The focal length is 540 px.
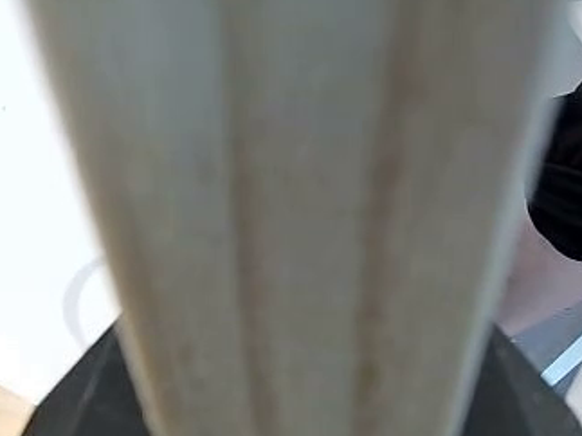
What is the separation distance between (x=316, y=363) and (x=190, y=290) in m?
0.01

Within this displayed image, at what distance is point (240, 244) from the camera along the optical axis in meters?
0.04

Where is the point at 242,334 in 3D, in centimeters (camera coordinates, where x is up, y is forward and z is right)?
(-1.0, 4.8, -0.4)

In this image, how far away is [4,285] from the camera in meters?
0.36

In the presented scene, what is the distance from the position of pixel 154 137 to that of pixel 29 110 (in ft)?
1.59

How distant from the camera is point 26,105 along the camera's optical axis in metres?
0.47

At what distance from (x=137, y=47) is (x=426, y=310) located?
0.03 meters

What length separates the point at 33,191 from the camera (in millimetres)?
411

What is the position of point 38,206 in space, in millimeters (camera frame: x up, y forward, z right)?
(8, 403, -183)

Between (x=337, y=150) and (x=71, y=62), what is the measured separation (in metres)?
0.02

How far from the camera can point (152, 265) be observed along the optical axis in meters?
0.05

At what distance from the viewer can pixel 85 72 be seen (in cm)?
4.1

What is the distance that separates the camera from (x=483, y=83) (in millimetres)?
39

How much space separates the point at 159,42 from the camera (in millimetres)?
39

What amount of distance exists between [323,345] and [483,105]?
2.4cm

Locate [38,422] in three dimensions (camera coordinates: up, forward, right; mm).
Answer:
(-23, 60, -28)

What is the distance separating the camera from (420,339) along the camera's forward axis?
0.05 metres

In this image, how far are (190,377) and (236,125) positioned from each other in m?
0.03
